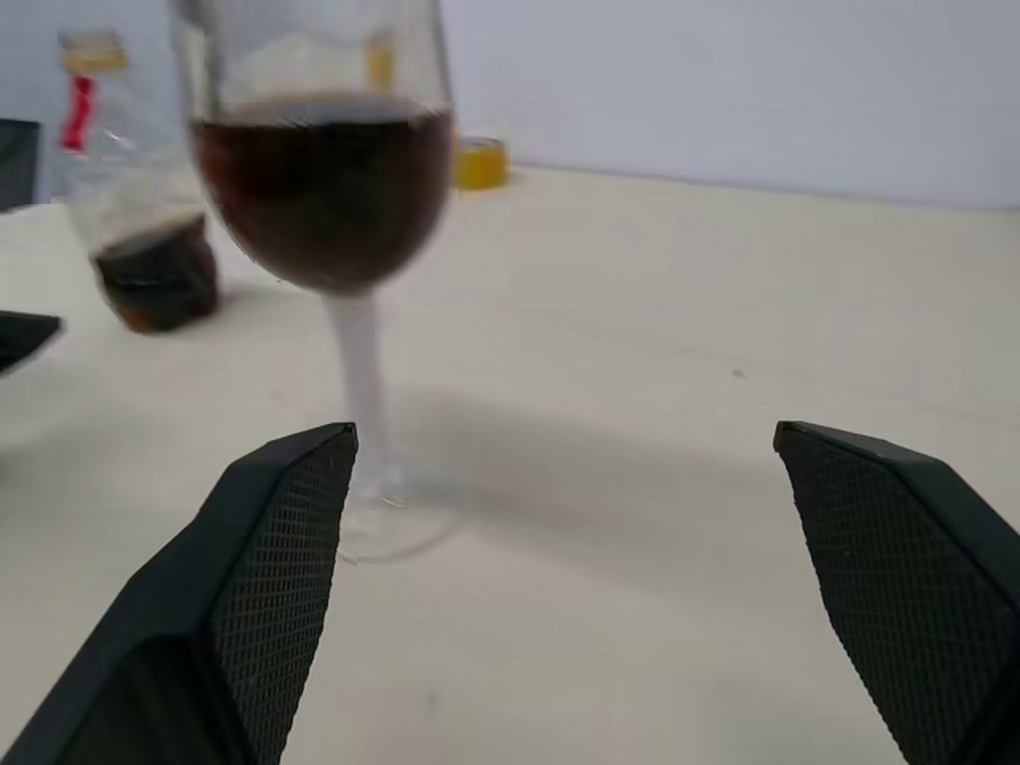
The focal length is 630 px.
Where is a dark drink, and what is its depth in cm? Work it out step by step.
Pixel: (327, 187)
Opposite edges: (214, 194), (445, 194)
Apparent size = 445 − 214 = 231 px
Physical size ≈ 6.4 cm
Distance from the camera = focal length × physical size / apparent size = 630 × 6.4 / 231 = 17.5 cm
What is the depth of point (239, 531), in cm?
6.5
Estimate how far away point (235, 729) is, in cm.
6.2
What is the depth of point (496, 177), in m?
0.684
